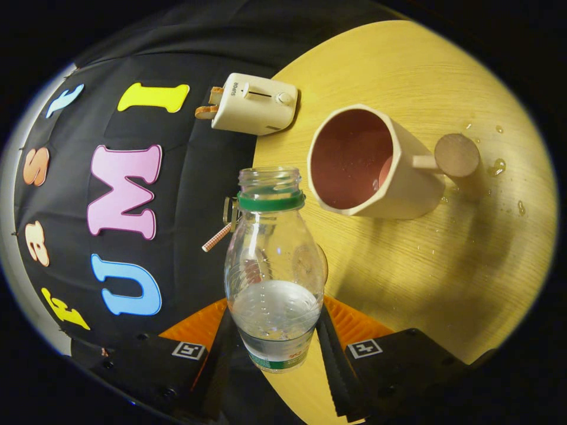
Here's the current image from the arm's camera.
depth at the spot at (x=183, y=278) (centimeters): 61
the white toaster located at (x=253, y=105) → the wooden table located at (x=427, y=283) length (centimeters): 42
the spot at (x=144, y=194) observed depth (centimeters): 54
the spot at (x=344, y=122) distance from the small striped stick located at (x=217, y=237) (centimeters): 31
sensor-to-small striped stick located at (x=217, y=237) distance (centimeters): 35
the cream cup located at (x=368, y=162) depth (centimeters): 17
the spot at (x=293, y=256) compared to the spot at (x=388, y=97), nearer: spot at (x=293, y=256)
the white toaster located at (x=253, y=105) z distance from camera (centimeters): 33
